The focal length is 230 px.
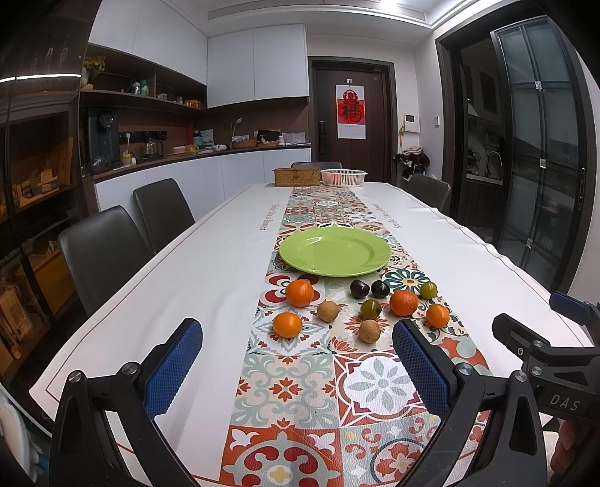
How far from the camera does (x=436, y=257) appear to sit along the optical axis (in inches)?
17.19

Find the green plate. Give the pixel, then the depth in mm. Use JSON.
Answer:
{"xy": [335, 251], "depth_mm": 469}

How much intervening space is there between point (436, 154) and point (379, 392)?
93.57 inches

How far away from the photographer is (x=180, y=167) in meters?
1.358

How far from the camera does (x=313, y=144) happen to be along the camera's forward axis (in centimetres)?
228.6

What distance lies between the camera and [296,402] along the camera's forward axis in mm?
187

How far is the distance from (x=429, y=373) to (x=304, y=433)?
0.150m

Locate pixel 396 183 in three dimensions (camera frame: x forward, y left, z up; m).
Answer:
(2.393, -1.146, 0.822)

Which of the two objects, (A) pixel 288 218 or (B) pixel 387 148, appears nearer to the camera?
(A) pixel 288 218

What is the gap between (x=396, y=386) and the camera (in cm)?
19.1

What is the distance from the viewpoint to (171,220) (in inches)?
43.86

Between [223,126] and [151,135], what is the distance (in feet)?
3.027

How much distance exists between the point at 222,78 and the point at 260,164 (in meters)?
1.037

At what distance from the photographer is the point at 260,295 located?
13.92 inches

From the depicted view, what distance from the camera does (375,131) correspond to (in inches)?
91.24

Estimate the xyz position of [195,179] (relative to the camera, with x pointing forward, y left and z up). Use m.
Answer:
(1.574, 0.774, 0.573)

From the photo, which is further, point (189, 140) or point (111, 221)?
point (189, 140)
